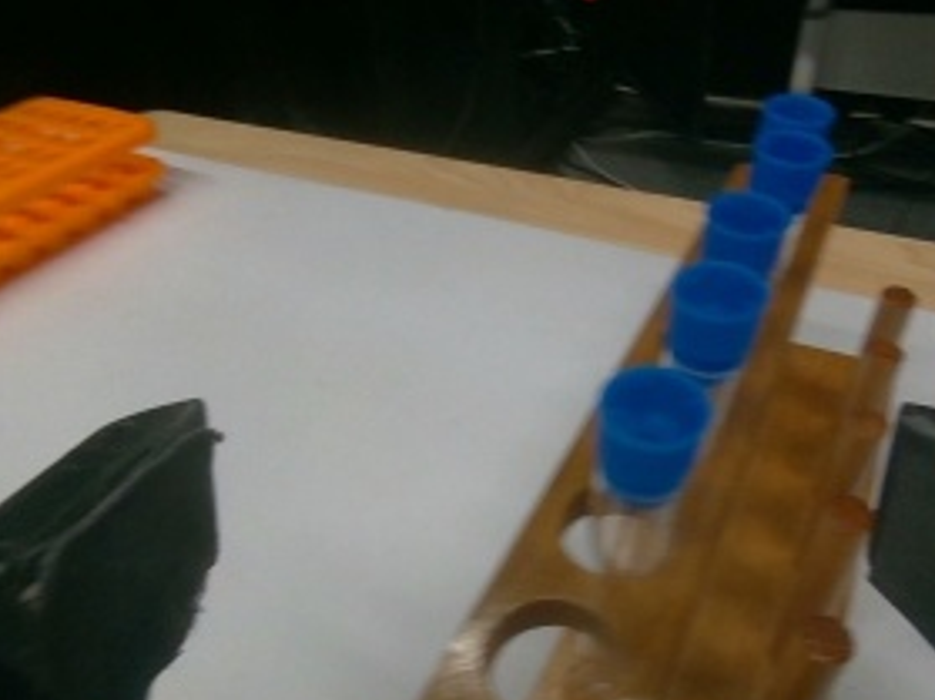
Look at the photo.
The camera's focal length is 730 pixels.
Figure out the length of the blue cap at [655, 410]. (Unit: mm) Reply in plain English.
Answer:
Roughly 20 millimetres at its longest.
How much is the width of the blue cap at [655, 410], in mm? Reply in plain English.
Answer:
Something like 14 millimetres.
